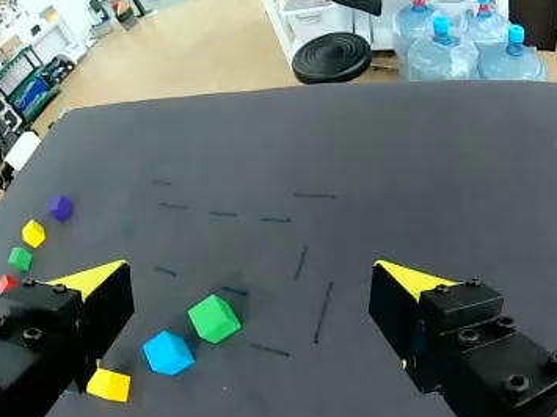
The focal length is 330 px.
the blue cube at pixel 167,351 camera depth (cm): 26.6
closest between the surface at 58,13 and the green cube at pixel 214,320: green cube at pixel 214,320
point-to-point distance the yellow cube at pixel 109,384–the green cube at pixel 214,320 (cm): 13.4
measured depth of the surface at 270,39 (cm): 207.4
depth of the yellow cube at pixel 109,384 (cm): 26.0
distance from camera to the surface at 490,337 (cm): 6.7
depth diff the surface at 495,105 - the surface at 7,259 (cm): -17.4
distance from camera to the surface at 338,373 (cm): 24.2
